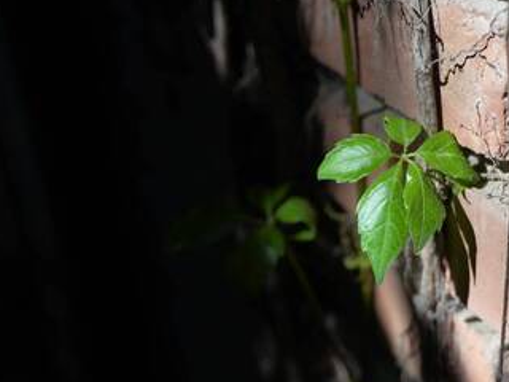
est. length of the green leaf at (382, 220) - 0.049 m.
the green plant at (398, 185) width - 0.070 m.
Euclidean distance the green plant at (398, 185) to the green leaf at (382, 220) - 0.017 m.
